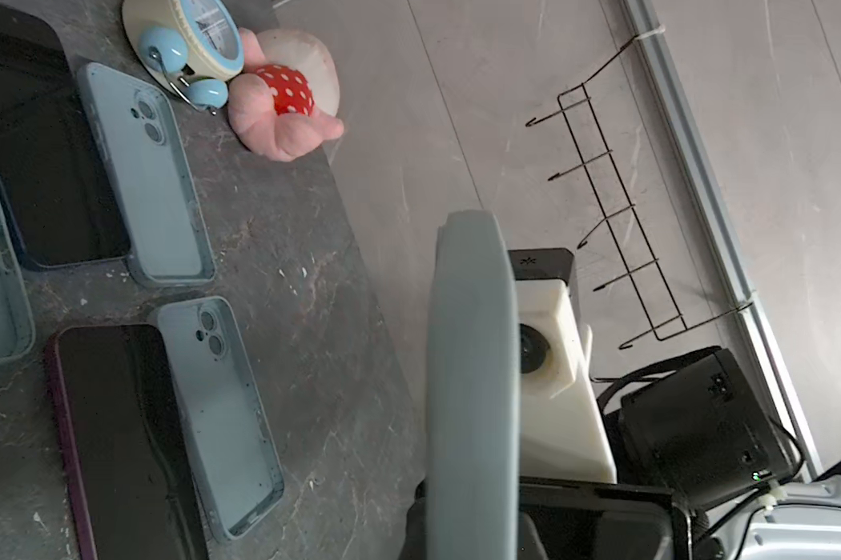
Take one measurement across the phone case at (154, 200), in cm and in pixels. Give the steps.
Real span ~ 15.5 cm
Endpoints: (119, 72), (178, 285)
Span in pixels = sqrt((178 - 119)**2 + (285 - 72)**2) = 221 px
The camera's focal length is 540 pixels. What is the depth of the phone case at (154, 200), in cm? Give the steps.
Distance from the camera = focal length * real span / span in pixels = 540 * 15.5 / 221 = 37.9 cm
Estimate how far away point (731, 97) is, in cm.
73.4
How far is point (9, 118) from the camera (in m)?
0.293
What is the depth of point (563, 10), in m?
0.761
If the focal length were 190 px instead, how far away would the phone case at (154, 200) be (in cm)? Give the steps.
Distance from the camera = focal length * real span / span in pixels = 190 * 15.5 / 221 = 13.3 cm
